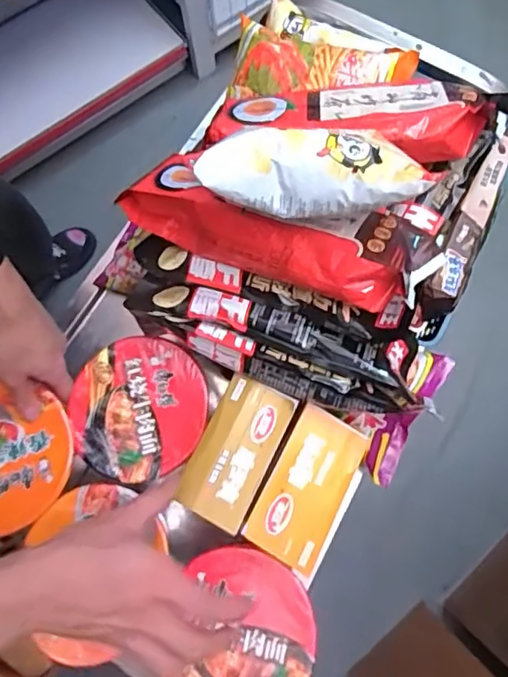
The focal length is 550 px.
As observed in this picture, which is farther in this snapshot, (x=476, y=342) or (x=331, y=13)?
(x=476, y=342)

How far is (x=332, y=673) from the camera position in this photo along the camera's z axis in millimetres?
1254

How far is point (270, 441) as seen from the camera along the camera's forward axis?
520 mm

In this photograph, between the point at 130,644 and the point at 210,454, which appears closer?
the point at 130,644

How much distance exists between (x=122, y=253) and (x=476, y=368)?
0.979 m

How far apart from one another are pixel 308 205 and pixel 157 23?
1.194 meters

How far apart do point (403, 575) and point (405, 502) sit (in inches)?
5.27

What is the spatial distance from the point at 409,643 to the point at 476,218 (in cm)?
88.4

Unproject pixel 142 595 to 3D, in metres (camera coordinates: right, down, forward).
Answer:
(-0.075, 0.163, 0.430)

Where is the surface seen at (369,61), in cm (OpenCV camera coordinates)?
(12.2, -29.2, 52.2)

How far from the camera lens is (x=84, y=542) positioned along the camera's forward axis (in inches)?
16.81

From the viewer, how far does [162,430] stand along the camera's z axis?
56.2 cm

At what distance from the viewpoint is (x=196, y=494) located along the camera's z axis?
1.689 ft

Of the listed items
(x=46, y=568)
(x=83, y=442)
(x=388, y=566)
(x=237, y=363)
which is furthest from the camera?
(x=388, y=566)

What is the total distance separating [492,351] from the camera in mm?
1333

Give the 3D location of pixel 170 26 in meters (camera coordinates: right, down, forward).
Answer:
(-0.220, -0.825, 1.303)

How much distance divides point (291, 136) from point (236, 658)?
43.1 centimetres

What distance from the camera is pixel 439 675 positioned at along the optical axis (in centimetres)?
99.9

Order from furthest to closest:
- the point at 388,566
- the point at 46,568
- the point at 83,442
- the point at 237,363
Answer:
1. the point at 388,566
2. the point at 83,442
3. the point at 237,363
4. the point at 46,568

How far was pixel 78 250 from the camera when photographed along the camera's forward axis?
129.3 cm

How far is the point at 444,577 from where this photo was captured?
1255 mm

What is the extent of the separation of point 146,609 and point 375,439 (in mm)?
273
